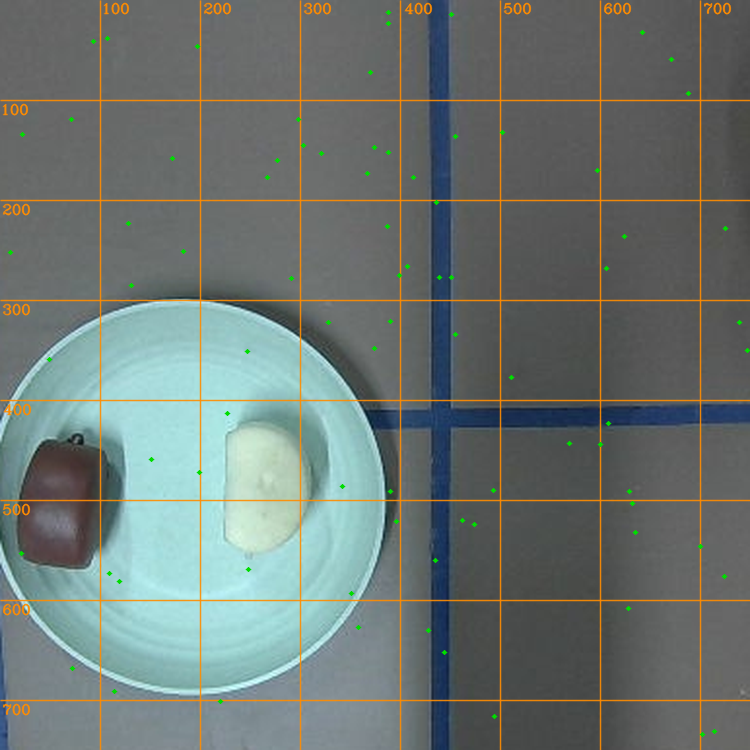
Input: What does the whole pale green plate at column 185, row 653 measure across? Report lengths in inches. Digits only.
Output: 7.9
